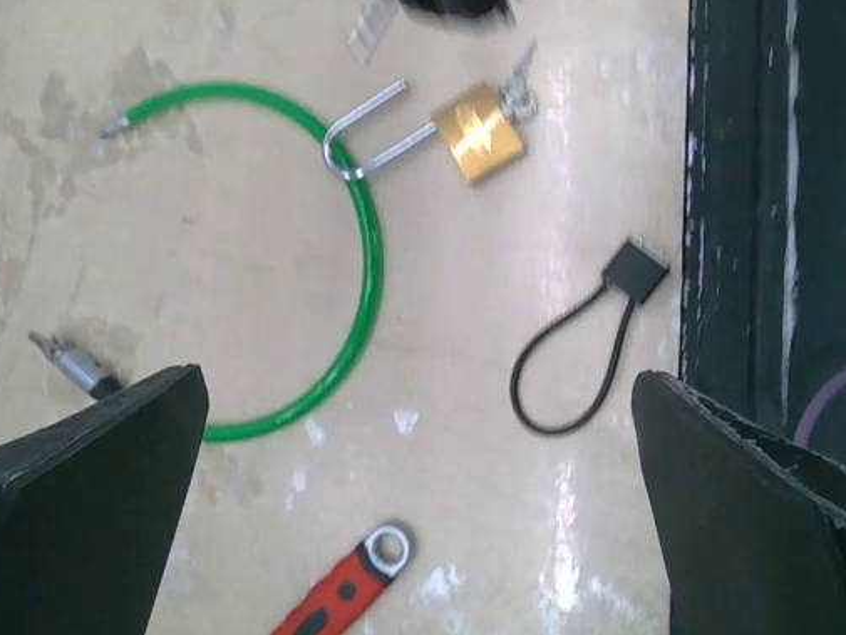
does the gripper need to shift right to line up with the brass padlock seen at (476, 123)
True or false?

True.

teleop check: sideways distance from claw to the red-handled wrench in inches? Round it.

Left by 2 inches.

What forward advance puts the fingertips level with the brass padlock seen at (476, 123) in inches? Round it.

13 inches.

How far is the red-handled wrench from where the picture was taken in inches? Round it.

19 inches.

